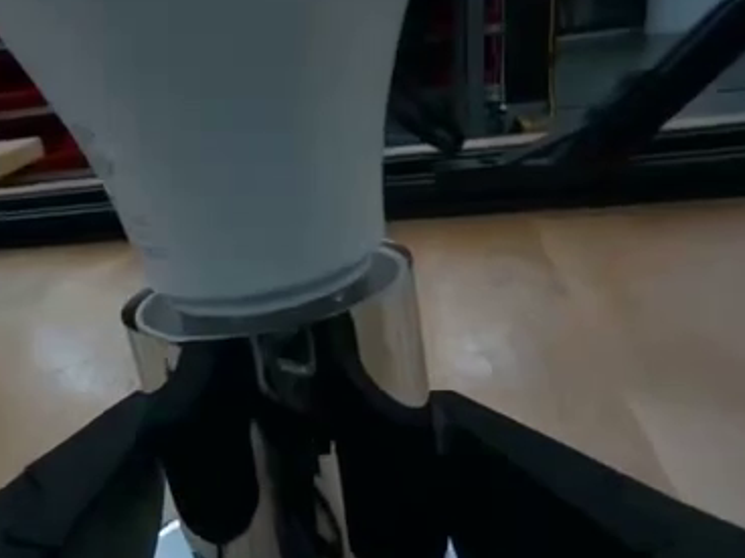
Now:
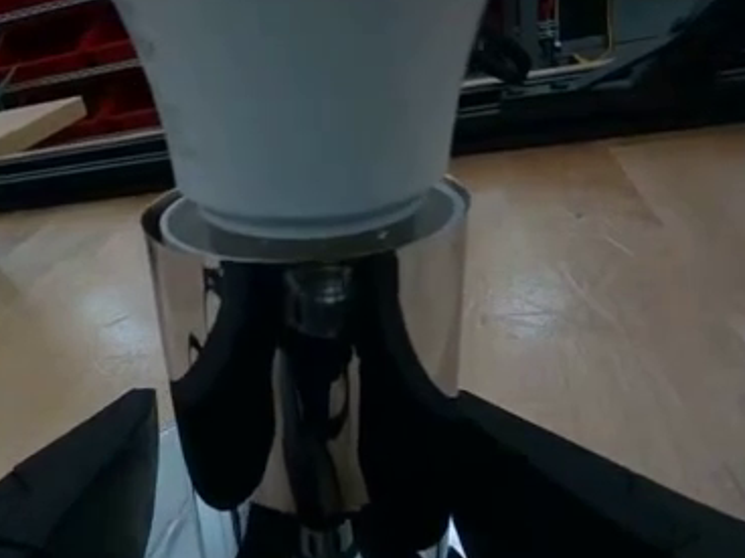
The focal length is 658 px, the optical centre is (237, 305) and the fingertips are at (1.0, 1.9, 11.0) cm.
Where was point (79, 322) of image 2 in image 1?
[29, 367]
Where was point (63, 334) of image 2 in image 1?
[11, 379]
